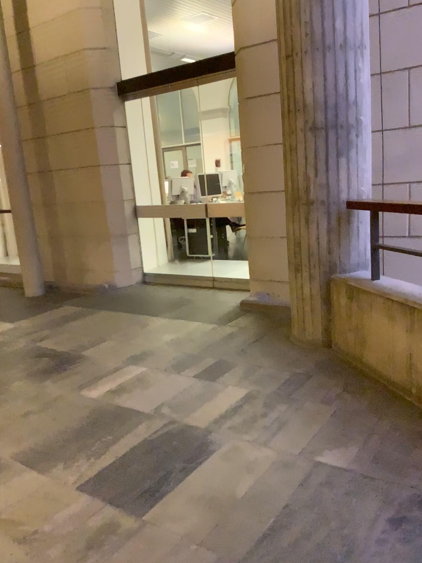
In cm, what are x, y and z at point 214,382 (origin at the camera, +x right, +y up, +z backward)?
(2, -58, -281)

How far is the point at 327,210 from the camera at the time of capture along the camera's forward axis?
2949mm

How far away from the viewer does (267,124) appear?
160 inches

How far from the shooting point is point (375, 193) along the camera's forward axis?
370 centimetres

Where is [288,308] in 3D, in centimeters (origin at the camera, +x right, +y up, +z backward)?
(63, -22, -400)

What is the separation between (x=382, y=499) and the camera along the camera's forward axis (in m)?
1.72

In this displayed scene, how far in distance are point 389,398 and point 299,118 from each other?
5.46ft

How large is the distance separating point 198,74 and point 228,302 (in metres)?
2.21

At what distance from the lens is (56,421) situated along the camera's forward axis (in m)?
2.50

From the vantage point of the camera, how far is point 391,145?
3548 mm

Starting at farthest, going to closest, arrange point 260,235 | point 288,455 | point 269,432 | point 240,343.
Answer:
point 260,235, point 240,343, point 269,432, point 288,455

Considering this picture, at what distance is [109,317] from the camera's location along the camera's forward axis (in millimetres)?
4342

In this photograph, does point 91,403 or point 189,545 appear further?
point 91,403

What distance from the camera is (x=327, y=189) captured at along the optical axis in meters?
2.92

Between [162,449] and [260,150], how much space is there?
9.26 ft

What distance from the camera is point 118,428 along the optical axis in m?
2.38

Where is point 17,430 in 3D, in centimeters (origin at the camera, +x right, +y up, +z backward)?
(-97, -74, -244)

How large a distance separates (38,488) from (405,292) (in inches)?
73.7

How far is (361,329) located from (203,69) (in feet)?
10.2

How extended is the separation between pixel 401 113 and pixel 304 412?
2291 millimetres

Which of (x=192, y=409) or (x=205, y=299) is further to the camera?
(x=205, y=299)

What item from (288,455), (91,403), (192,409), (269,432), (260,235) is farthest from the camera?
(260,235)

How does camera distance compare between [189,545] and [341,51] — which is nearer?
[189,545]
